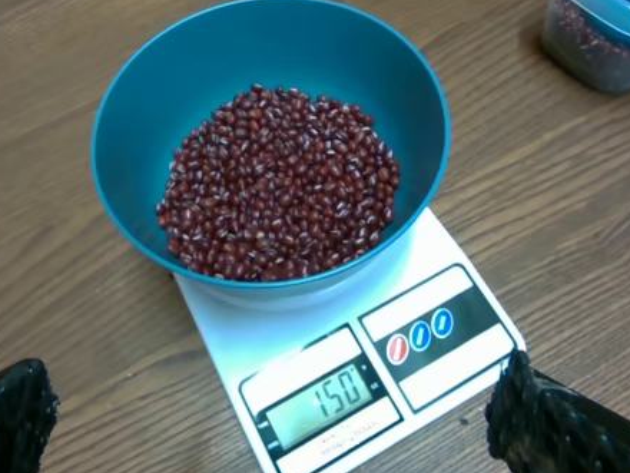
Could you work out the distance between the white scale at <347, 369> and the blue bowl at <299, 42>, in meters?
around 0.184 m

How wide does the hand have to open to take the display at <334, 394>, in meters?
around 0.021 m

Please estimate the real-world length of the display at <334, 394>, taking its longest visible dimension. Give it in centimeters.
around 5.2 cm

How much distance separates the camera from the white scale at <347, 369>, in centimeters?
around 24.5 cm

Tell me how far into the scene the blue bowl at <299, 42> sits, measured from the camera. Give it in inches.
around 10.6 in

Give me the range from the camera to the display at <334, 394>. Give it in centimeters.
around 24.0 cm

